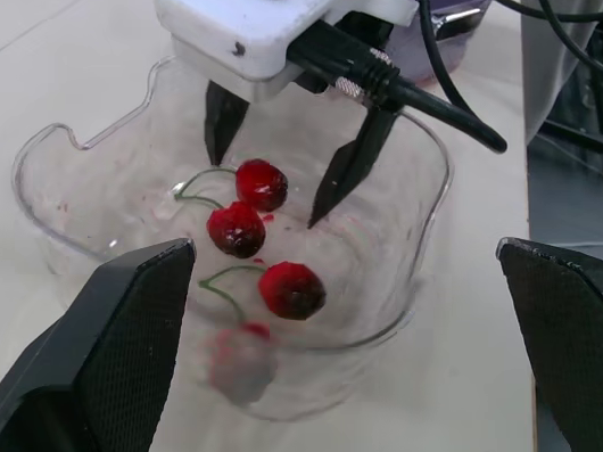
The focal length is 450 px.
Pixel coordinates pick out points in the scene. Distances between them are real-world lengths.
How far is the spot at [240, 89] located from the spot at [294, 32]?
~2.6 cm
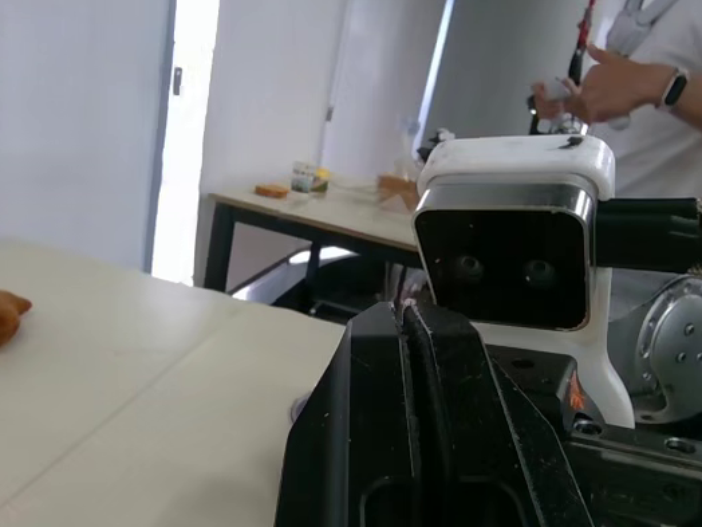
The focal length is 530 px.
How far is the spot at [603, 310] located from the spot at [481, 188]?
~5.0 cm
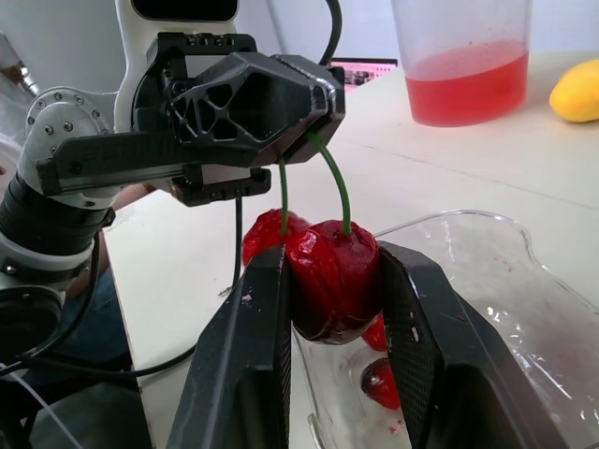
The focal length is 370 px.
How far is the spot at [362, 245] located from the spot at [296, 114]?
~3.3 cm
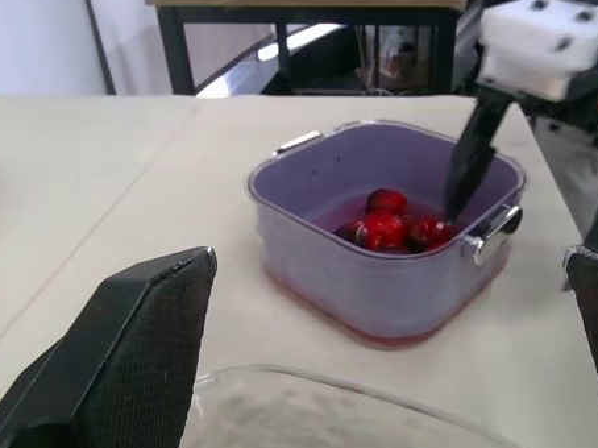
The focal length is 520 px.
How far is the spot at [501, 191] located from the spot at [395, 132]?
~9.5 cm
